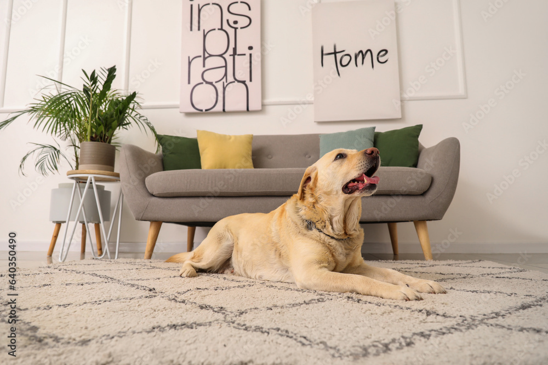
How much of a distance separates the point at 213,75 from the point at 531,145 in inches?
141

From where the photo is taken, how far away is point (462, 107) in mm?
3377

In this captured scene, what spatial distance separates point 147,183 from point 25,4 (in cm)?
344

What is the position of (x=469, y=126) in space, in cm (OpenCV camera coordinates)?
(214, -62, 334)

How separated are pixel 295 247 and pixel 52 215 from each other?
259cm

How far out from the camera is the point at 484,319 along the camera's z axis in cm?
75

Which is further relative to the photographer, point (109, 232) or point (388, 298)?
point (109, 232)

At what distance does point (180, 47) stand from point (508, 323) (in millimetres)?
3945

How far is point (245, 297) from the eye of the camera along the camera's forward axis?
1.00m

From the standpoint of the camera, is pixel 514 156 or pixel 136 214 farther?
pixel 514 156

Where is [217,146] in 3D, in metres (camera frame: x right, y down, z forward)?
(-0.54, -0.34, 2.89)

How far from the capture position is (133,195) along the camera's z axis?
2.36 m

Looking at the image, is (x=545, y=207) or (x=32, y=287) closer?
(x=32, y=287)

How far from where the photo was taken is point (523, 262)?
212 centimetres

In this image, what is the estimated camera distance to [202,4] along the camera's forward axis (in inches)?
145

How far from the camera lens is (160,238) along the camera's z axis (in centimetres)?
340

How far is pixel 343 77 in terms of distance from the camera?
11.4 feet

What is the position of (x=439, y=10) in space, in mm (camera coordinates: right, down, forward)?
(1911, -1990, 3514)

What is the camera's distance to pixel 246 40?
3604mm

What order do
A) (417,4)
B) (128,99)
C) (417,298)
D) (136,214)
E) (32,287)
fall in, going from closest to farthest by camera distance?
(417,298) → (32,287) → (136,214) → (128,99) → (417,4)

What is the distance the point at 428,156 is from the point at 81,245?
3274 mm

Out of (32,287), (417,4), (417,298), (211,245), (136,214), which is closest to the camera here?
(417,298)

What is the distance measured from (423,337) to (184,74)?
364 centimetres
